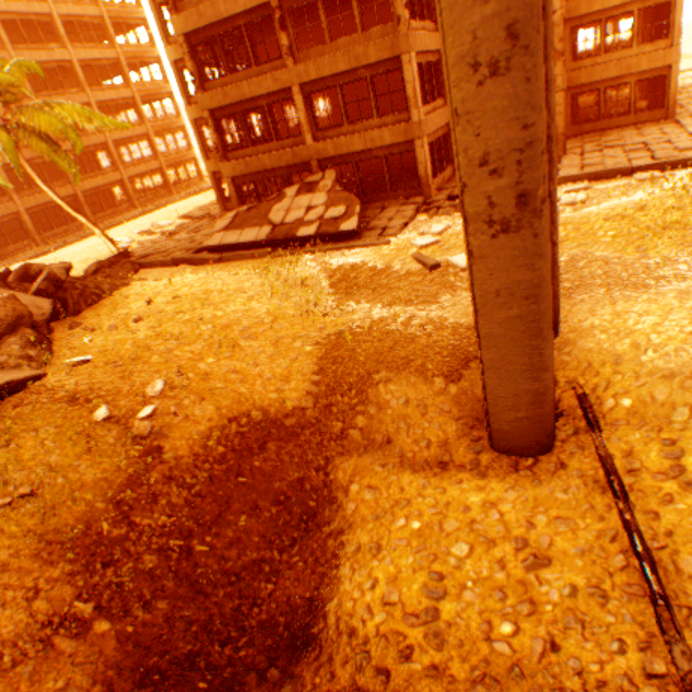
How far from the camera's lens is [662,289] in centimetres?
1096

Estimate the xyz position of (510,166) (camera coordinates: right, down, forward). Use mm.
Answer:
(2246, -2436, 6574)

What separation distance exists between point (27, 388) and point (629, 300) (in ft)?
43.4

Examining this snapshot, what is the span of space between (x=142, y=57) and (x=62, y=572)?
5019 centimetres

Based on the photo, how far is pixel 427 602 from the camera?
684 centimetres

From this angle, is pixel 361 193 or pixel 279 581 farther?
pixel 361 193

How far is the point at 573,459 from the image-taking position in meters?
8.67

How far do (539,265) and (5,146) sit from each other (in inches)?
744

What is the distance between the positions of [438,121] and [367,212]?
5399 millimetres

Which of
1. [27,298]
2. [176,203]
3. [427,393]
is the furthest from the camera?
[176,203]

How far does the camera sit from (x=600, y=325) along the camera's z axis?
1062cm

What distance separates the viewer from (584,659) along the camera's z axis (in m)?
5.88

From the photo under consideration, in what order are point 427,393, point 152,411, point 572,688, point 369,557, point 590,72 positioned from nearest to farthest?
point 572,688
point 369,557
point 152,411
point 427,393
point 590,72

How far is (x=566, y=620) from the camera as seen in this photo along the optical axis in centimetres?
633

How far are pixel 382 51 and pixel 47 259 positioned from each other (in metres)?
20.7

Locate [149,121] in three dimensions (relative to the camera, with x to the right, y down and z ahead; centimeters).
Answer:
(-1809, -2073, 4549)

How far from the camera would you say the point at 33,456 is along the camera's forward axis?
809 centimetres

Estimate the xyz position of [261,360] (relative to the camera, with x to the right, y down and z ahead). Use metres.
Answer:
(-1.94, 0.34, 11.11)

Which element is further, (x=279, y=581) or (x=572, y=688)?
(x=279, y=581)

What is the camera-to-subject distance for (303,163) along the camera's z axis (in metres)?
22.5

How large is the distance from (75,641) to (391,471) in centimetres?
562

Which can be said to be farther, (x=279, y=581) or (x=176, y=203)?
(x=176, y=203)

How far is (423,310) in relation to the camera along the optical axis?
41.7ft
